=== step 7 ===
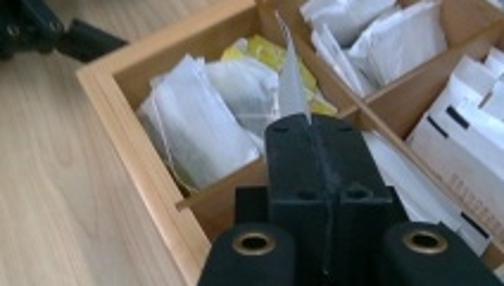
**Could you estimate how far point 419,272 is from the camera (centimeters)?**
6.5cm.

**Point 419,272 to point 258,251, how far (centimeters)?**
2.1cm.

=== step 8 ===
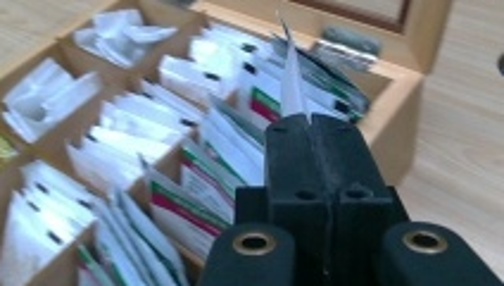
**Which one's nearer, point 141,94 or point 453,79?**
Point 141,94.

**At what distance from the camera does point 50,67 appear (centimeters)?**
33.2cm.

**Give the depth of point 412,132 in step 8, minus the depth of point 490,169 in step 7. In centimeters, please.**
13.6cm.

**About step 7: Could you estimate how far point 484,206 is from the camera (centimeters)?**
15.5cm.

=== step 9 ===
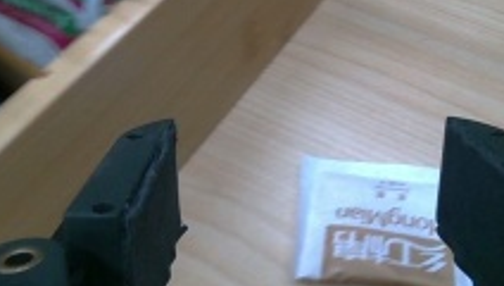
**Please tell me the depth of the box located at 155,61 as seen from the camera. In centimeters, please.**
17.3cm.

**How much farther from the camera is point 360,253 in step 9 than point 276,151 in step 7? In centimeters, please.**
8.1cm.

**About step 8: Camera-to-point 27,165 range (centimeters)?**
27.0cm.

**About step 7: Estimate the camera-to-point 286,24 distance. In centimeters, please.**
21.9cm.

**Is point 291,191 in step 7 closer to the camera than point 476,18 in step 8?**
Yes.

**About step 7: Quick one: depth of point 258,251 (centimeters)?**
7.1cm.

